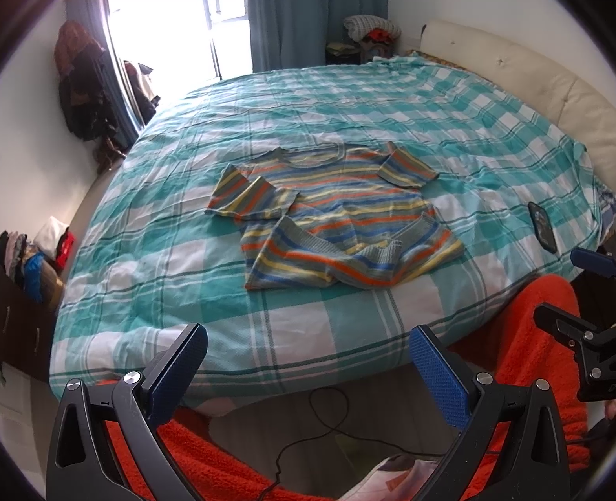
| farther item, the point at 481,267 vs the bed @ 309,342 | point at 481,267 |
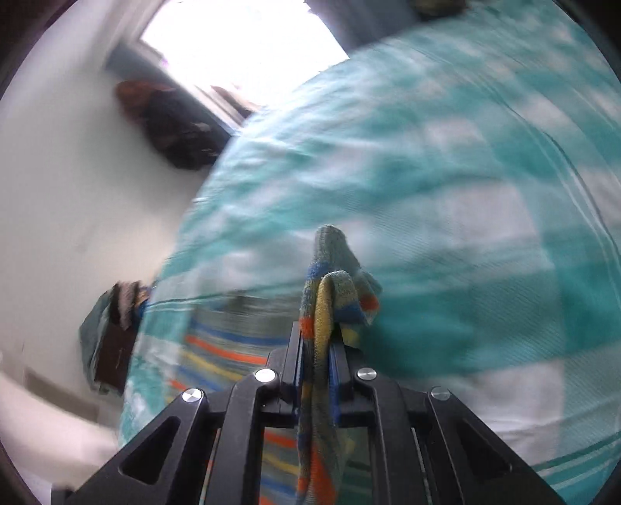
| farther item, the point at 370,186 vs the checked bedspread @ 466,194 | point at 370,186 |
